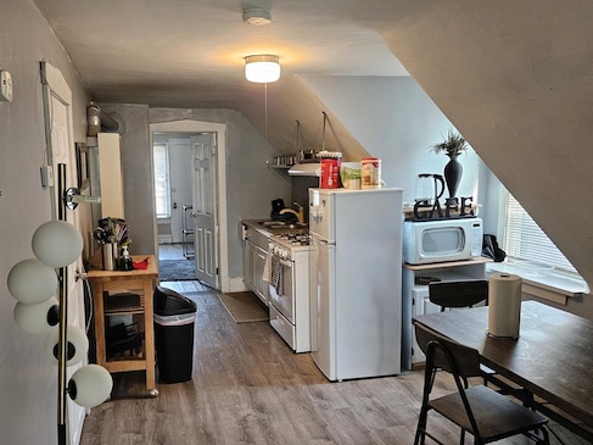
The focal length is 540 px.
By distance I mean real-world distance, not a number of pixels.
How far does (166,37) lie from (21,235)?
5.05 feet

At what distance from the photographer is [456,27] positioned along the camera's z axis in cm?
233

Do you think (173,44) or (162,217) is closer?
(173,44)

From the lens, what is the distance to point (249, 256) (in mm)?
6192

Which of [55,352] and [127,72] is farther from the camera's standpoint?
[127,72]

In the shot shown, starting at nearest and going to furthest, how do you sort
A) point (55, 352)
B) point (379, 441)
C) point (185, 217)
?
point (55, 352), point (379, 441), point (185, 217)

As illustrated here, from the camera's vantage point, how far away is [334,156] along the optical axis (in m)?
4.18

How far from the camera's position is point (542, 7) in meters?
1.91

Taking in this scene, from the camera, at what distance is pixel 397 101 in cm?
431

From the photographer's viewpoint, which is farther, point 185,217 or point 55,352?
point 185,217

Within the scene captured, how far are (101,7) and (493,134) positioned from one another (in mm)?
1903

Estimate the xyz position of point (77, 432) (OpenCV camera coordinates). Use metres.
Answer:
(-1.21, 1.16, 2.84)

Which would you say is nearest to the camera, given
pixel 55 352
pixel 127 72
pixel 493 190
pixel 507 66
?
pixel 55 352

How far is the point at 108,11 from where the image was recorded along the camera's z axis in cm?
235

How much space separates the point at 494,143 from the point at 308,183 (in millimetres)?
3432

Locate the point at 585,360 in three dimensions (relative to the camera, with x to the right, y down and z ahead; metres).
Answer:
(1.15, 0.55, 2.20)

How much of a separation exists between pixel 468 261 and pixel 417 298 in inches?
19.1

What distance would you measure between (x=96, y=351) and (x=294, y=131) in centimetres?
296

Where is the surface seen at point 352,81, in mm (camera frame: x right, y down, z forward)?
(428, -1088, 4227)

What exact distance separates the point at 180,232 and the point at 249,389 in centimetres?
648

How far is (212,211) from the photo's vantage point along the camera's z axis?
256 inches

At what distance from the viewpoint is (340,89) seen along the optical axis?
13.9 feet

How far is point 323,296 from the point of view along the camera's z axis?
154 inches
